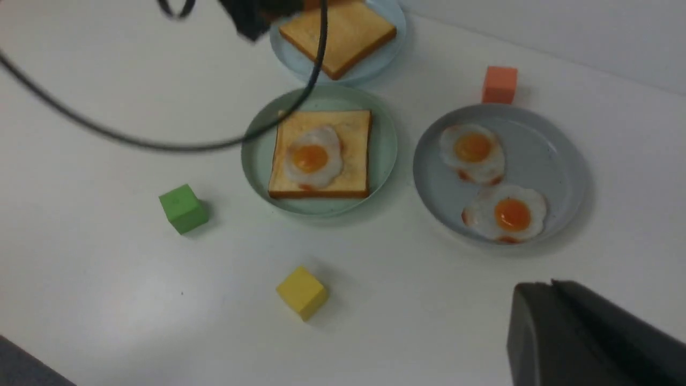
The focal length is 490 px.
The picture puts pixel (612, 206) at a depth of 536 millimeters.
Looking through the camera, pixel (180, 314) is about 506 millimeters away.
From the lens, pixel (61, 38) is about 719 millimeters away.
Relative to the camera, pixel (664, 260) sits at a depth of 502 millimeters.
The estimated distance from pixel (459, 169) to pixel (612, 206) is 170 millimeters.
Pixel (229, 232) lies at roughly 549 millimeters from the camera.
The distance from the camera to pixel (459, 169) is 562 millimeters.
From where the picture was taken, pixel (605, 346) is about 85 millimeters away.
